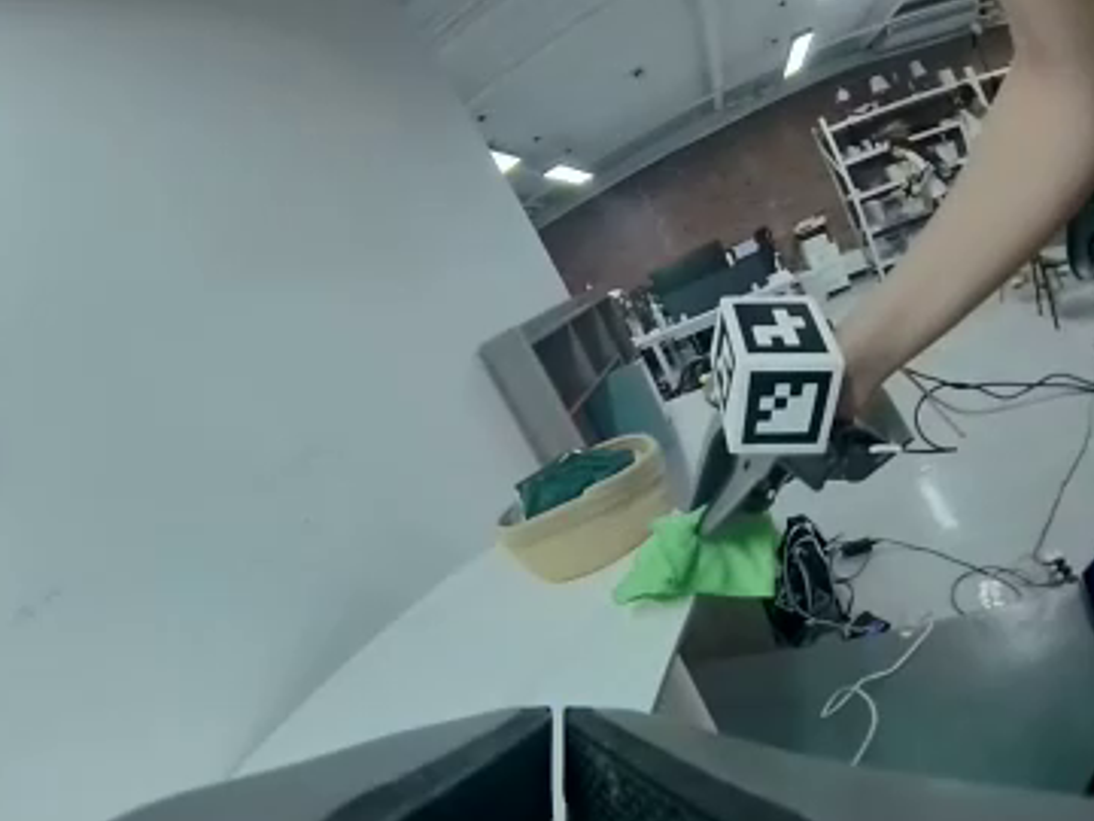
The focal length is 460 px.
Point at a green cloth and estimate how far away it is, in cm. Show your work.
Location: (676, 564)
Endpoints: (693, 512), (696, 594)
Size in the image = √((696 − 693)² + (594 − 512)²) = 82 px
True size ≈ 7.4 cm
Distance = focal length × true size / size in the image = 460 × 7.4 / 82 = 41.5 cm
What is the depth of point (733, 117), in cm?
415.2
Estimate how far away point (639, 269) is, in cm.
477.9
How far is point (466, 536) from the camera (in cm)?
96.2
